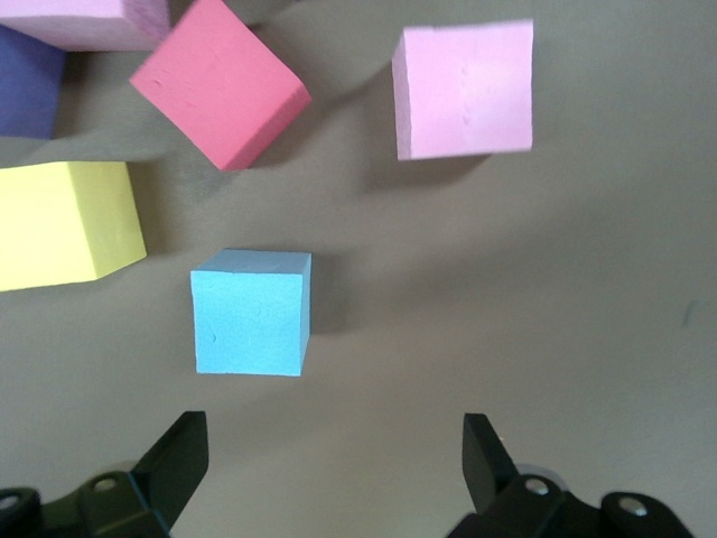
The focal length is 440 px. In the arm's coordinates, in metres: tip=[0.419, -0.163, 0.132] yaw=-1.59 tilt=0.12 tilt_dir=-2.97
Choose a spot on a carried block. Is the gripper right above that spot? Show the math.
Carried block: pixel (68, 213)
Where the gripper would land: (342, 321)
Gap right in the picture: about -0.136 m
Gap up in the picture: about 0.081 m
Picture right, in the arm's axes = (cos(yaw), sin(yaw)) = (cos(-1.59), sin(-1.59)) = (-0.019, -1.000)
Picture up, in the arm's axes = (-sin(yaw), cos(yaw)) = (1.000, -0.019)
Move = gap right * picture right + gap up * picture up = -0.136 * (-0.019, -1.000) + 0.081 * (1.000, -0.019) = (0.084, 0.134) m
Goal = tip + move = (0.419, -0.163) + (0.084, 0.134) = (0.503, -0.029) m
Distance to move = sqrt(0.084^2 + 0.134^2) = 0.158 m
Lined up (within 0.02 m)? 0.158 >= 0.02, so no
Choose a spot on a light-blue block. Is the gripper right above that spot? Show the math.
Light-blue block: pixel (250, 294)
Where the gripper would land: (342, 321)
Gap right in the picture: about -0.046 m
Gap up in the picture: about 0.037 m
Picture right, in the arm's axes = (cos(yaw), sin(yaw)) = (cos(-1.59), sin(-1.59)) = (-0.019, -1.000)
Picture up, in the arm's axes = (-sin(yaw), cos(yaw)) = (1.000, -0.019)
Move = gap right * picture right + gap up * picture up = -0.046 * (-0.019, -1.000) + 0.037 * (1.000, -0.019) = (0.038, 0.045) m
Goal = tip + move = (0.419, -0.163) + (0.038, 0.045) = (0.457, -0.118) m
Distance to move = sqrt(0.038^2 + 0.045^2) = 0.059 m
Lined up (within 0.02 m)? 0.059 >= 0.02, so no
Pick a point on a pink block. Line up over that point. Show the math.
Pink block: pixel (213, 77)
Where the gripper would land: (342, 321)
Gap right in the picture: about -0.057 m
Gap up in the picture: about 0.145 m
Picture right, in the arm's axes = (cos(yaw), sin(yaw)) = (cos(-1.59), sin(-1.59)) = (-0.019, -1.000)
Picture up, in the arm's axes = (-sin(yaw), cos(yaw)) = (1.000, -0.019)
Move = gap right * picture right + gap up * picture up = -0.057 * (-0.019, -1.000) + 0.145 * (1.000, -0.019) = (0.146, 0.054) m
Goal = tip + move = (0.419, -0.163) + (0.146, 0.054) = (0.565, -0.109) m
Distance to move = sqrt(0.146^2 + 0.054^2) = 0.156 m
Lined up already (within 0.02 m)? 0.156 >= 0.02, so no
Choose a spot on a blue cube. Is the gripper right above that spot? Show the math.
Blue cube: pixel (30, 64)
Where the gripper would land: (342, 321)
Gap right in the picture: about -0.166 m
Gap up in the picture: about 0.161 m
Picture right, in the arm's axes = (cos(yaw), sin(yaw)) = (cos(-1.59), sin(-1.59)) = (-0.019, -1.000)
Picture up, in the arm's axes = (-sin(yaw), cos(yaw)) = (1.000, -0.019)
Move = gap right * picture right + gap up * picture up = -0.166 * (-0.019, -1.000) + 0.161 * (1.000, -0.019) = (0.164, 0.163) m
Goal = tip + move = (0.419, -0.163) + (0.164, 0.163) = (0.583, 0.000) m
Distance to move = sqrt(0.164^2 + 0.163^2) = 0.231 m
Lined up (within 0.02 m)? 0.231 >= 0.02, so no
